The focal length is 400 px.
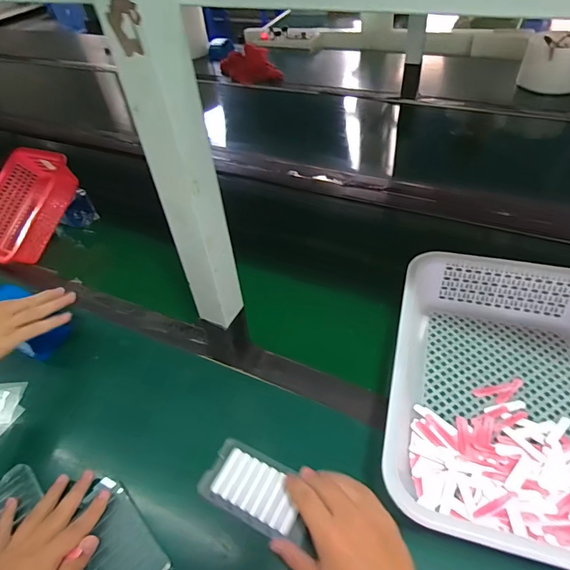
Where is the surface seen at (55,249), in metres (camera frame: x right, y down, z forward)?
(-0.465, -0.072, 0.820)

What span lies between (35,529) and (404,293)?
48.9 centimetres

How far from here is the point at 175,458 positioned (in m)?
0.610

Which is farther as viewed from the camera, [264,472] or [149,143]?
[264,472]

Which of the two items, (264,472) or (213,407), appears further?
(213,407)

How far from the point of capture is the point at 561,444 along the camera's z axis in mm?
449

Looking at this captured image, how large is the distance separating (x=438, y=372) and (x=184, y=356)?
1.211 ft

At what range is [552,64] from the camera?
1057 millimetres

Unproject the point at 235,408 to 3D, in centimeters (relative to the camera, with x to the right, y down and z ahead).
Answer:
(-7.9, 19.8, 65.0)

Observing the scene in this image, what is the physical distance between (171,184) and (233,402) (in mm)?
403

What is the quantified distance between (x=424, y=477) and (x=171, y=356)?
0.385m

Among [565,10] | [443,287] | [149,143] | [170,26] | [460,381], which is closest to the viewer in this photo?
[170,26]

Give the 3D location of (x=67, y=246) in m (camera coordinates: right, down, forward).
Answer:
(-0.452, -0.080, 0.840)

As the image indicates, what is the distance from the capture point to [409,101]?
1148 millimetres

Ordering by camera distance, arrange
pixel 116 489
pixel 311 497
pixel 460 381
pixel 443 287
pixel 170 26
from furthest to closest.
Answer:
pixel 443 287, pixel 460 381, pixel 116 489, pixel 311 497, pixel 170 26

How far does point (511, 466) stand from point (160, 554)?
0.376 meters

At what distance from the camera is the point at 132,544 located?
40.9cm

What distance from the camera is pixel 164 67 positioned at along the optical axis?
0.961 feet

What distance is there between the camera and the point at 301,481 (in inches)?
16.12

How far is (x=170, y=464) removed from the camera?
0.606 metres

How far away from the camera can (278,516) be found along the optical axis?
0.420 m

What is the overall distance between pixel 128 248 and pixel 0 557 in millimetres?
659
